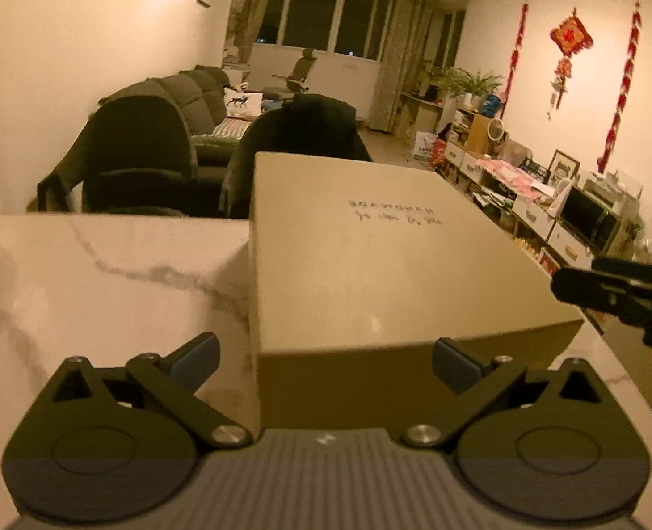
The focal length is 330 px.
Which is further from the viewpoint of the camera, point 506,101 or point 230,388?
point 506,101

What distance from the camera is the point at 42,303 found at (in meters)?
0.264

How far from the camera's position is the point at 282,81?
157.69 inches

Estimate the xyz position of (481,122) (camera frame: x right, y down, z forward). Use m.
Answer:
(1.385, -1.271, 2.557)

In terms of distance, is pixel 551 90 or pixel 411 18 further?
pixel 411 18

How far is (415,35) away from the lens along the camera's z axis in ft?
11.641

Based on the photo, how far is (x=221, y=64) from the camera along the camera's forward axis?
325.3 cm

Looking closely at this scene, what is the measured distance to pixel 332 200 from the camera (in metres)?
0.265

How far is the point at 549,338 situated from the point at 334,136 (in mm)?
800

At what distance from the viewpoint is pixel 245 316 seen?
32.3 centimetres

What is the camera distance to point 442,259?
0.217m

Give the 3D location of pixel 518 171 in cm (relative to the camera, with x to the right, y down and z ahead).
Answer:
(150.0, -72.5, 221.7)

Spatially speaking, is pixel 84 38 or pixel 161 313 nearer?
pixel 161 313

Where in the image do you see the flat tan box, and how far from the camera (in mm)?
[368,260], 203 mm

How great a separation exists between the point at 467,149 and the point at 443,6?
2.359 meters

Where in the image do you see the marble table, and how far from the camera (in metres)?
(100, 287), 0.308 metres

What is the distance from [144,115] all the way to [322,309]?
1.020 m

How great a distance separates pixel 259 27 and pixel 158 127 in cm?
405.3

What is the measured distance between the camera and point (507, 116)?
2.430m
